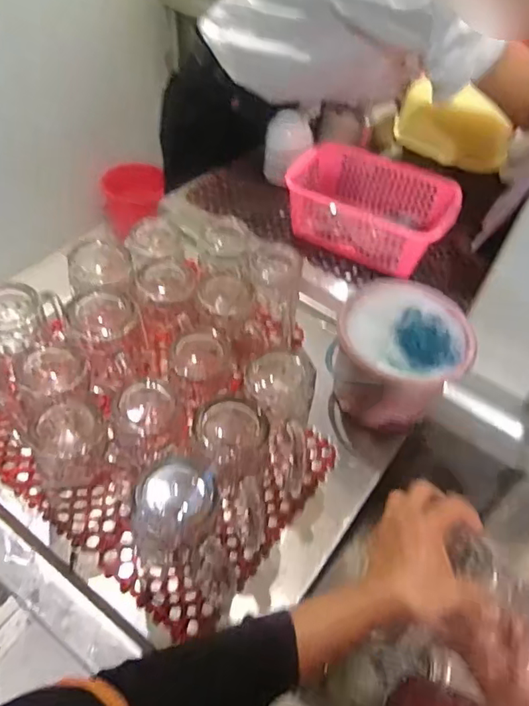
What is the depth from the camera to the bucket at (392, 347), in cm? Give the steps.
Opposite edges: (397, 279), (397, 432)
Actual size across the view ≈ 20.7 cm
Apparent size = 432 − 279 = 153 px
Focal length ≈ 520 px
Distance = focal length × actual size / apparent size = 520 × 20.7 / 153 = 70.4 cm
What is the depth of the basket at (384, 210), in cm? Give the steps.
Opposite edges: (287, 171), (451, 228)
Actual size across the view ≈ 31.9 cm
Apparent size = √((451 − 287)² + (228 − 171)²) = 174 px
Distance = focal length × actual size / apparent size = 520 × 31.9 / 174 = 95.3 cm
